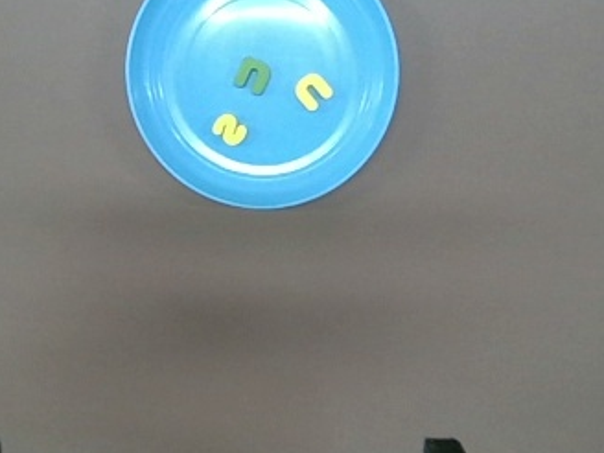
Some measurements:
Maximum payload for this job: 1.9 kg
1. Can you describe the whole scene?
A round, shiny blue plate lies at the top of the view, partly cut off by the edge, with one green and two yellow letter-shaped pieces on it. The rest of the view is a plain grey-brown surface with soft shadows. A small dark object just pokes in at the bottom edge, right of centre.
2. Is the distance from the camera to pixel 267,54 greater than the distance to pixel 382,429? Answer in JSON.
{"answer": false}
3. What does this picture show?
A blue plate holding three small letter-like pieces, one green and two yellow, sits on a plain grey-brown surface.
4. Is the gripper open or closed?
It appears open, though only dark tips at the bottom edge are visible.
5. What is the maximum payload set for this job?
1.9 kg
